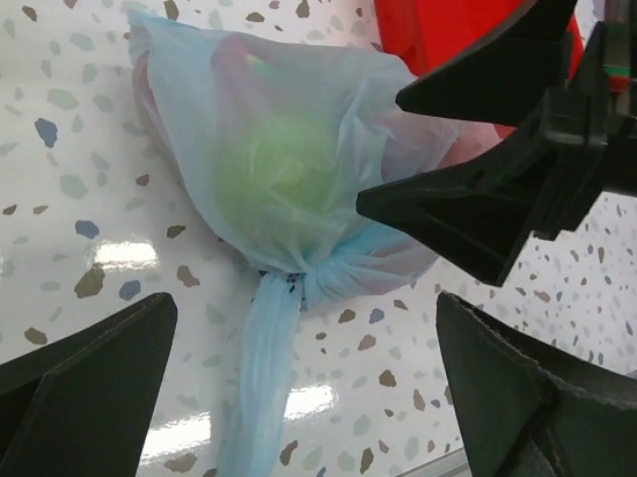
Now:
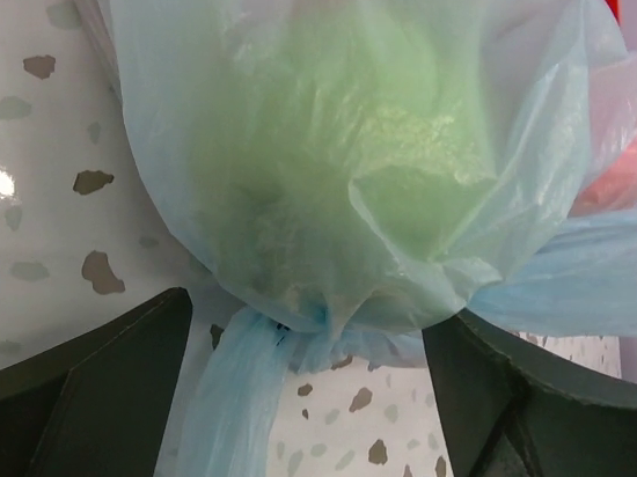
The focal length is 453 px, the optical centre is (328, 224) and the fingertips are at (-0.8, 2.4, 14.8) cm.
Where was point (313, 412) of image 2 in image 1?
[329, 350]
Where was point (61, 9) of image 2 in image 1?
[148, 150]
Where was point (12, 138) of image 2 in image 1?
[136, 217]
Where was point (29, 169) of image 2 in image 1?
[146, 230]
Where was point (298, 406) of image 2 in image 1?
[317, 346]
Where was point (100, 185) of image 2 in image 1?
[179, 232]
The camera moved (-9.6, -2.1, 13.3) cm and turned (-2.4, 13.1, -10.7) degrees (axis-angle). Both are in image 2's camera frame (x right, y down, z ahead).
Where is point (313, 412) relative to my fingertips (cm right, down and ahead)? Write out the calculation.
Match in image 1: (329, 350)
Lens distortion: small
Corrected for the turn = (329, 350) rotated by (2.4, -13.1, 10.7) degrees = (202, 322)
Disparity in x = 202 - 313 = -111 px
Pixels from centre = 202 - 328 = -126 px
Depth = (focal length * move right - pixels from centre * move ahead) / disparity = (453 * (-9.6) - (-126) * 13.3) / (-111) = (-4348.8 - (-1675.8)) / (-111) = -2673 / (-111) = 24.1 cm
Right of the camera = (x - centre x) * depth / focal length = (313 - 328) * 24.1 / 453 = -0.8 cm
Down from the camera = (y - centre y) * depth / focal length = (412 - 224) * 24.1 / 453 = 10.0 cm
From the fingertips = (right, down, depth) - fingertips = (-0.8, 10.0, 24.1) - (-0.8, 2.4, 14.8) = (0.0, 7.6, 9.3) cm
Is that point where the fingertips would close? no
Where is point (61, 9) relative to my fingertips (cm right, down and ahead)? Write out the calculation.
Match in image 1: (148, 150)
Lens distortion: small
Corrected for the turn = (148, 150) rotated by (2.4, -13.1, 10.7) degrees = (34, 72)
Disparity in y = 72 - 9 = 63 px
Pixels from centre = 72 - 224 = -152 px
Depth = (focal length * move down - pixels from centre * move ahead) / disparity = (453 * (-2.1) - (-152) * 13.3) / 63 = (-951.3 - (-2021.6)) / 63 = 1070.3 / 63 = 17.0 cm
Right of the camera ~ -10.1 cm
Down from the camera ~ -8.2 cm
From the fingertips = (right, down, depth) - fingertips = (-10.1, -8.2, 17.0) - (-0.8, 2.4, 14.8) = (-9.3, -10.6, 2.2) cm
Is that point where the fingertips would close? no
